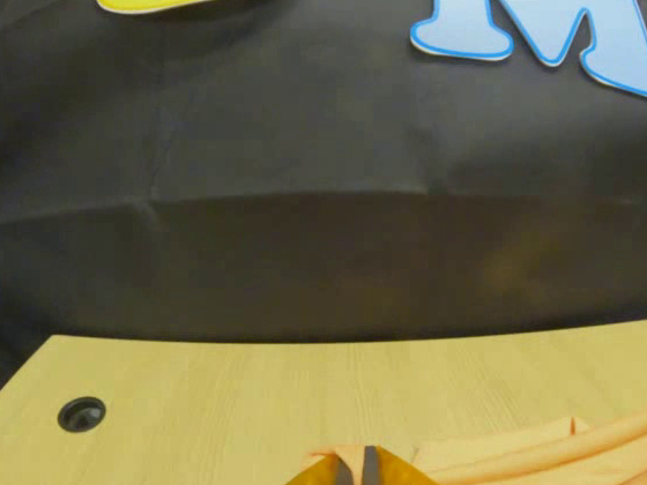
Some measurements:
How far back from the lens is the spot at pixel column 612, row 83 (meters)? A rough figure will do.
0.32
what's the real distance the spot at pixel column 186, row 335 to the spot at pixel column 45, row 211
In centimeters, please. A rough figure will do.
27
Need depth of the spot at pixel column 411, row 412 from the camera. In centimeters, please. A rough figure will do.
29
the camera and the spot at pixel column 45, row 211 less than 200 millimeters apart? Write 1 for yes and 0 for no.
0
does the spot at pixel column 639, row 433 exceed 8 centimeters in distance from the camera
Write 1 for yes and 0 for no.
1
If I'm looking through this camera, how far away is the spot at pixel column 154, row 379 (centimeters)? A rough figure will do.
34
